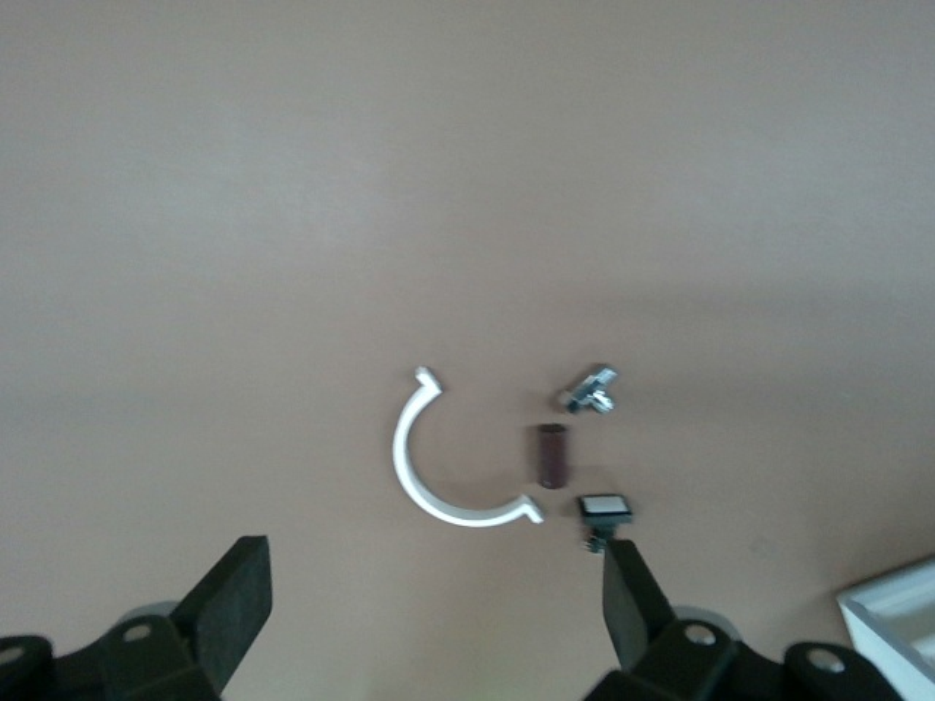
If the gripper moved a little to the right in this view, would it get closer to the curved white strip? Format: JSON
=> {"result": "yes"}
Would pushing the curved white strip toward the gripper mean moving it leftward in the camera's view? Format: JSON
=> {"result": "yes"}
